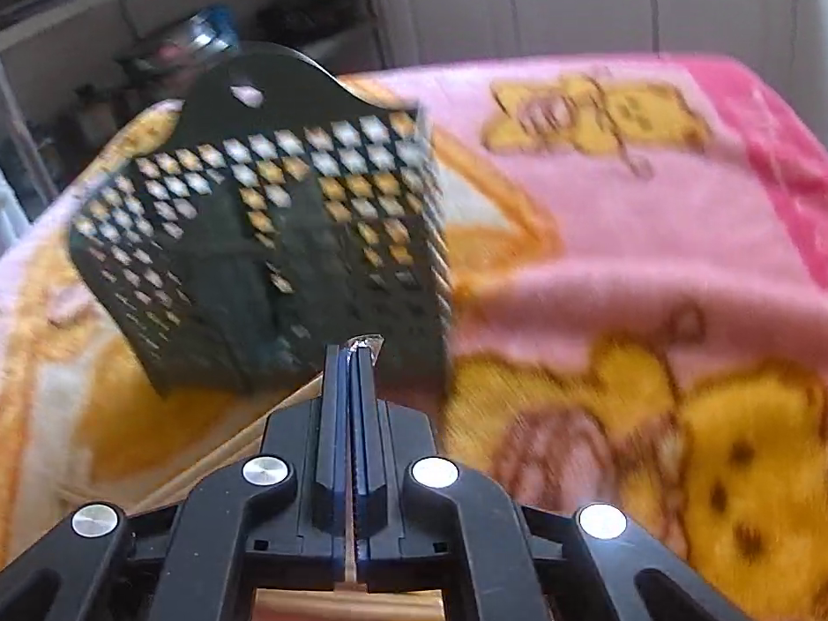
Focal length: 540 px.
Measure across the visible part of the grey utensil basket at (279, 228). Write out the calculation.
Physical span ≈ 17.4 cm
Opposite edges: (254, 47), (260, 388)
Span in pixels = √((260 - 254)² + (388 - 47)²) = 341 px
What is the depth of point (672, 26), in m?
1.172
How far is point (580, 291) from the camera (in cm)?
27.3
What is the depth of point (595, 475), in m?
0.194
